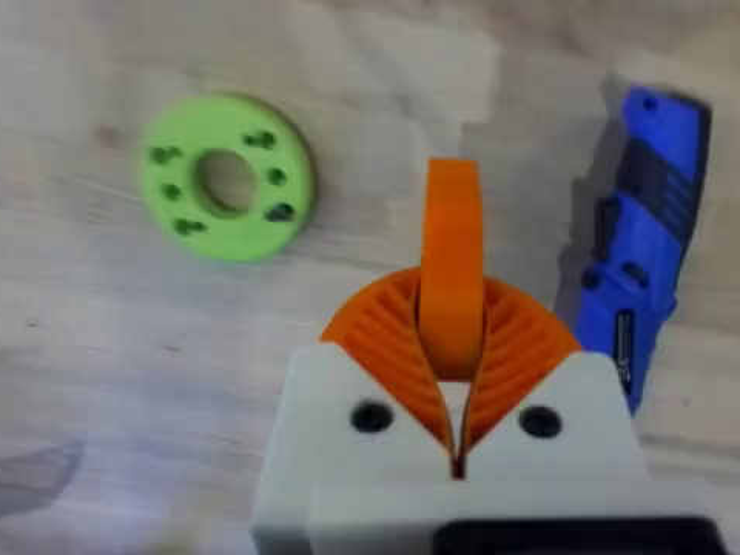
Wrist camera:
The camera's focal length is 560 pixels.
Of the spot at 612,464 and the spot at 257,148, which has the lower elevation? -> It's the spot at 257,148.
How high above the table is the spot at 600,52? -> Its height is 0.0 inches.
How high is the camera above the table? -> The camera is at 12.6 inches.
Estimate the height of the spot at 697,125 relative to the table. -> Its height is 1.4 inches.
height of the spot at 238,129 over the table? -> It's 0.8 inches up.
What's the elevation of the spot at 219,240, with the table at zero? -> It's 0.8 inches up.
